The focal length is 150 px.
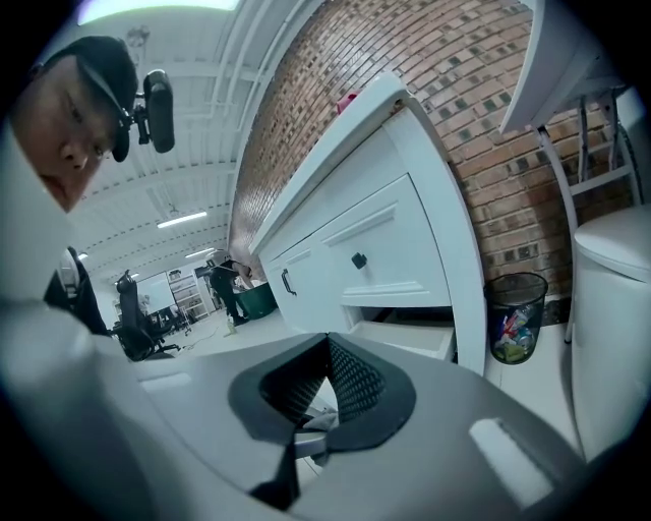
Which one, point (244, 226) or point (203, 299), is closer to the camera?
point (244, 226)

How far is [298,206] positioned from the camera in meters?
0.432

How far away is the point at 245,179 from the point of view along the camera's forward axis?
6.782 ft

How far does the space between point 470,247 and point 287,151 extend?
4.639 feet

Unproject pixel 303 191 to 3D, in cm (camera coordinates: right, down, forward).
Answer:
(-5.9, -16.6, 36.2)

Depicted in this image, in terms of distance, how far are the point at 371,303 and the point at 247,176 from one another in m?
2.459

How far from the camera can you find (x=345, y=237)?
13.28 inches

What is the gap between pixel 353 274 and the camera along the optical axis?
1.173ft

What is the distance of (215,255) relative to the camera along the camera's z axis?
2.463m

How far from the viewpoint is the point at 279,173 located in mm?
1317

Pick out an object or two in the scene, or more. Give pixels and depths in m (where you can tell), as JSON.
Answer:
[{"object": "cabinet", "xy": [376, 244], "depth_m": 0.284}, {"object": "black wire bin", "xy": [513, 314]}]

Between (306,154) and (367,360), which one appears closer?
(367,360)

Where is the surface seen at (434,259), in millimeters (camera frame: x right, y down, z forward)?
(166, 2, 209)

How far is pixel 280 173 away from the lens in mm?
1302

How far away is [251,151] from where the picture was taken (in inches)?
65.17

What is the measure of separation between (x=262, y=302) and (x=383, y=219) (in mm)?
2574

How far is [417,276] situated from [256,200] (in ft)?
7.163

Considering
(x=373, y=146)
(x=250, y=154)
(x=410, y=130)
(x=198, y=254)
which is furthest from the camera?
(x=198, y=254)
